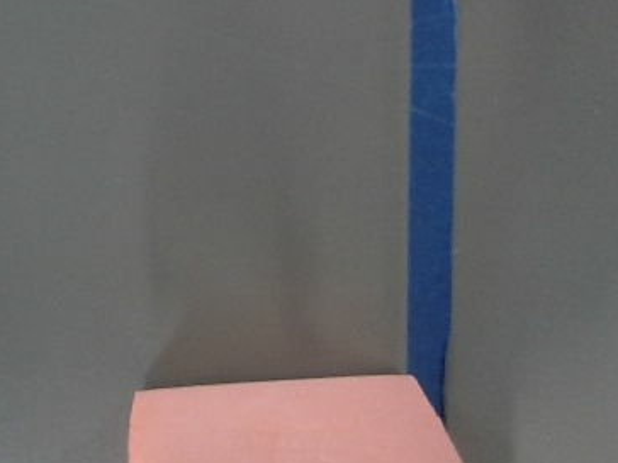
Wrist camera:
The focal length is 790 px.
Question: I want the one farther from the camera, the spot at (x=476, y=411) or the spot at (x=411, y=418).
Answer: The spot at (x=476, y=411).

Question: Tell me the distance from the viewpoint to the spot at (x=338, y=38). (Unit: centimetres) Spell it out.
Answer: Seventeen centimetres.

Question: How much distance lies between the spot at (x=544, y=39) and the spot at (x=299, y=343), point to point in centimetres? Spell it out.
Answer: Eight centimetres.

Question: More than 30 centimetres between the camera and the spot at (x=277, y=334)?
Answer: No.

